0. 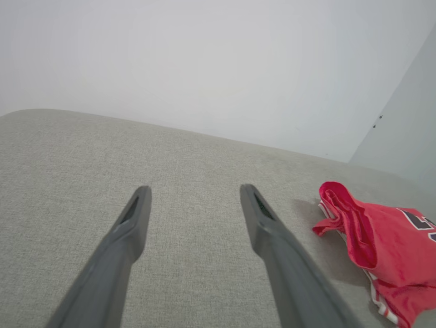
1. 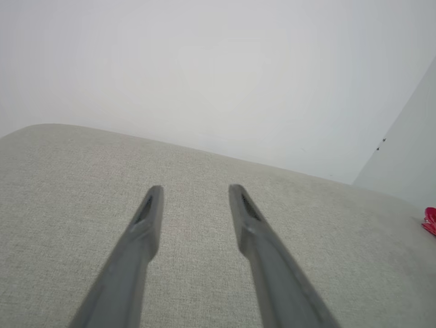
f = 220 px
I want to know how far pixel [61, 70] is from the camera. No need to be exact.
23 in

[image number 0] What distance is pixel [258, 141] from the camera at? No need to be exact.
31 in

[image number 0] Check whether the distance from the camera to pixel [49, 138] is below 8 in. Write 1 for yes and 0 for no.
0

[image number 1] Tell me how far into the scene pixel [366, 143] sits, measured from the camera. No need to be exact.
33 in

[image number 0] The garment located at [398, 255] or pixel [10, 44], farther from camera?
pixel [10, 44]

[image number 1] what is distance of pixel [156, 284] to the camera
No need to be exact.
9 in

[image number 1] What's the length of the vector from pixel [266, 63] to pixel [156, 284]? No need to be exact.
24 in

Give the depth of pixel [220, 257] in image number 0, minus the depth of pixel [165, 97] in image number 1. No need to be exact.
-16 in

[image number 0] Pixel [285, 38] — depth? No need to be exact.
25 in

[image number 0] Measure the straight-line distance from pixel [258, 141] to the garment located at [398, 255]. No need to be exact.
22 in

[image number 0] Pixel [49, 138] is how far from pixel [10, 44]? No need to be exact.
16 in

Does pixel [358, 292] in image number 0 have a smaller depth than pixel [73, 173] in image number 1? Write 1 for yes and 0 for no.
1

